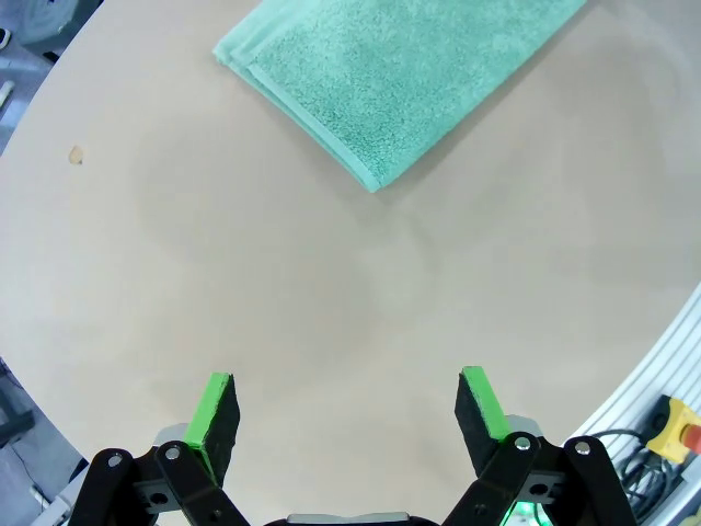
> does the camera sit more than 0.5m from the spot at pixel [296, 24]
no
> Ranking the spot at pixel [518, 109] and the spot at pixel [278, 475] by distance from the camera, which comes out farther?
the spot at pixel [278, 475]
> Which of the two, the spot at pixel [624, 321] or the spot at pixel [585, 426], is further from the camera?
the spot at pixel [585, 426]
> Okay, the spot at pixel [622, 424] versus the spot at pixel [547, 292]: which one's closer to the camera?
the spot at pixel [547, 292]
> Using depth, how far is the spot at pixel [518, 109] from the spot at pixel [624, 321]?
0.199m
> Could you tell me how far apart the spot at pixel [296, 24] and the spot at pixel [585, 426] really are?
0.565m
